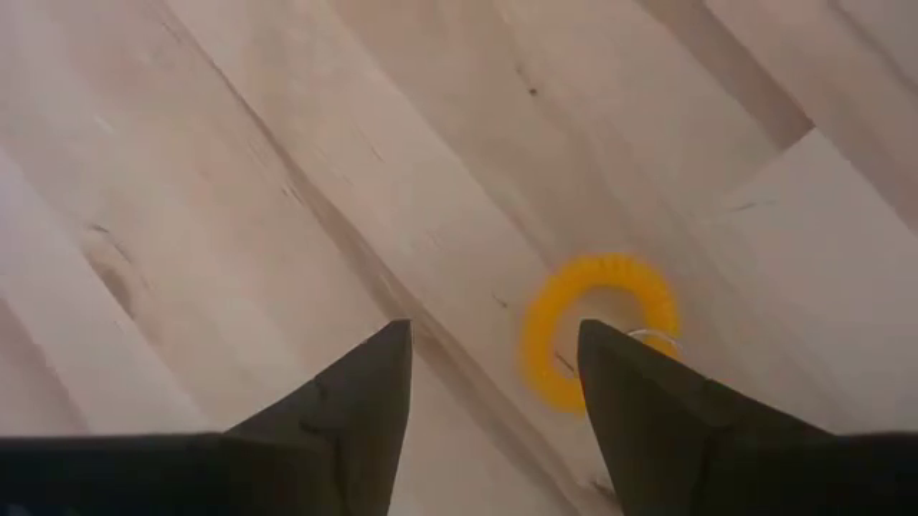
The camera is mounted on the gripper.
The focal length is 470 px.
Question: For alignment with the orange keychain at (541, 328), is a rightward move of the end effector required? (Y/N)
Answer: Y

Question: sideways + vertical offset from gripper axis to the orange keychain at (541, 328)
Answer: Move 0.8in to the right and 1.0in down.

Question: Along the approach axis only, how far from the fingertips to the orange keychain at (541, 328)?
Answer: 2.1in ahead.

